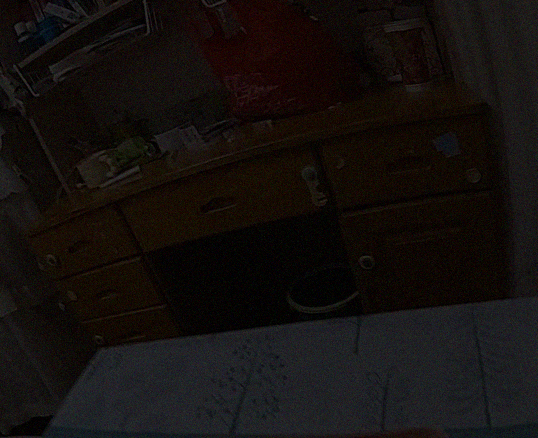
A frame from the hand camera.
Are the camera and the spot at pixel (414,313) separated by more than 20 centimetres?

yep

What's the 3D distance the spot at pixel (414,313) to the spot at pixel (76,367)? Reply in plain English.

Around 125.3 centimetres, point to point.

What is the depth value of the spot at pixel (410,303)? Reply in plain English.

Estimated at 102.7 centimetres.

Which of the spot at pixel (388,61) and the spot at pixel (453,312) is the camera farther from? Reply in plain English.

Probably the spot at pixel (388,61).

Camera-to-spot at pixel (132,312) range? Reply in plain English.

About 122.0 centimetres.

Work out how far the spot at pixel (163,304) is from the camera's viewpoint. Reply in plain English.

About 118.6 centimetres from the camera.

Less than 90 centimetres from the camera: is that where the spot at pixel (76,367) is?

nope

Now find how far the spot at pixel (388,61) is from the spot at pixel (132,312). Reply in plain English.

Roughly 99.7 centimetres.

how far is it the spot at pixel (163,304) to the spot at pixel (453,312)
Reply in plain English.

It's about 92.2 centimetres.

